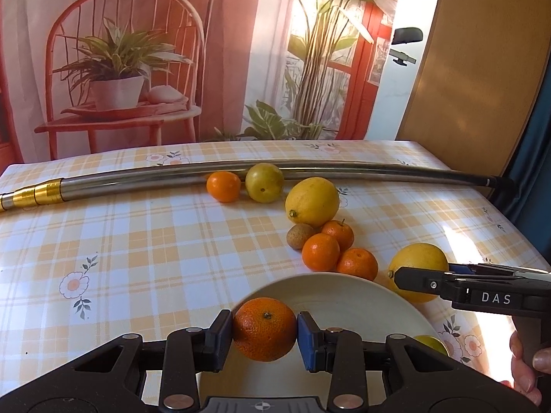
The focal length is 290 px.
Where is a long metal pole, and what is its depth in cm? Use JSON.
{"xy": [152, 178], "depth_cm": 32.1}
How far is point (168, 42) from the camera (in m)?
0.520
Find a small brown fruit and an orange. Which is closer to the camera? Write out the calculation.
Small brown fruit: pixel (299, 234), depth ≈ 28.0 cm
Orange: pixel (264, 328), depth ≈ 13.3 cm
Depths: 13.3 < 28.0
Closer to the camera: orange
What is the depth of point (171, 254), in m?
0.266
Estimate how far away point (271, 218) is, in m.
0.324
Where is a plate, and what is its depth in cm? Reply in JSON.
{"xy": [349, 296], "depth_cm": 23.6}
